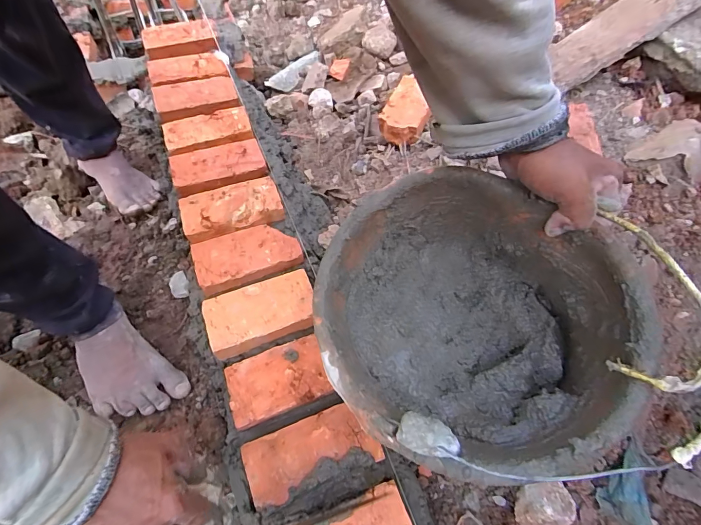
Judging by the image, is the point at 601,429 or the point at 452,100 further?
the point at 452,100

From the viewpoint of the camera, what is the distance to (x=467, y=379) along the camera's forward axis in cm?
40.6

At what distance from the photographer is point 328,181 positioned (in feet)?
2.501

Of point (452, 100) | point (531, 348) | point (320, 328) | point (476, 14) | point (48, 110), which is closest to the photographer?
point (476, 14)

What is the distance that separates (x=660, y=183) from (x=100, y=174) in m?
0.892

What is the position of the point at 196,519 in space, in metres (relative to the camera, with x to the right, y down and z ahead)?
(-0.122, 0.205, 0.307)

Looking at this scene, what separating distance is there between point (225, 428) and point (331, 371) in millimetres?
240

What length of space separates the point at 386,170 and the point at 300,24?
67.0 centimetres

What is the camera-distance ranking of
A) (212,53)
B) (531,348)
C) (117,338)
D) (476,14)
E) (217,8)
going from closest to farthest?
1. (476,14)
2. (531,348)
3. (117,338)
4. (212,53)
5. (217,8)

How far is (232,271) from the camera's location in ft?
1.831

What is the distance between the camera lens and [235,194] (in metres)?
0.632

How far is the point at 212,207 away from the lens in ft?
2.022

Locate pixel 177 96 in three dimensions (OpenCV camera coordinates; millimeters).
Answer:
(-333, -321, 744)

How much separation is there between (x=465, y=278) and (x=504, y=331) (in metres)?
0.075

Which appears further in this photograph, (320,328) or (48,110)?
(48,110)

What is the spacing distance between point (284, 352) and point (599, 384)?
1.149 feet

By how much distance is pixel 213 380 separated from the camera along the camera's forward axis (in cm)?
55.0

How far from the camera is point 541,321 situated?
16.25 inches

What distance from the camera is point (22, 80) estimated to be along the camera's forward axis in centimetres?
58.7

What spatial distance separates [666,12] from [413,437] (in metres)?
0.673

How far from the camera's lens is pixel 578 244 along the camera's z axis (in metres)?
0.338

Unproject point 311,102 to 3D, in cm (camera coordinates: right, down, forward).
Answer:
(-8.6, -35.7, 86.0)

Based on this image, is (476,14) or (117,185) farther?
(117,185)
